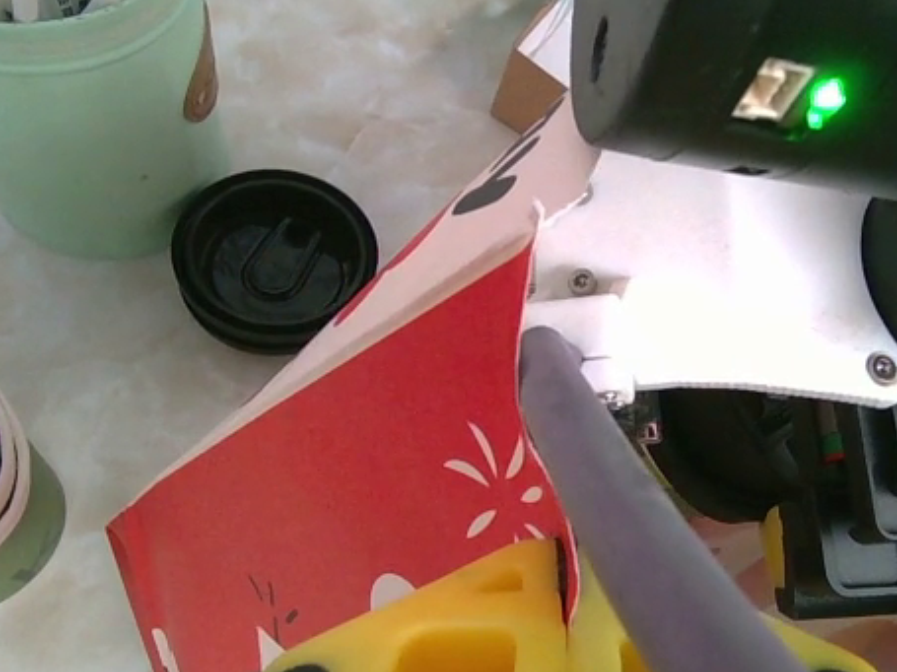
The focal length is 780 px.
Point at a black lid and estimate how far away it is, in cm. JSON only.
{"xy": [273, 251], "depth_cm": 37.3}
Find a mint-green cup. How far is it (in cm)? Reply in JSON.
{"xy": [85, 119], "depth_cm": 27.9}
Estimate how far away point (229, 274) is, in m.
0.361
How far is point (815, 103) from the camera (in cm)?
6.6
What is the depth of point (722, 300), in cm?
14.1
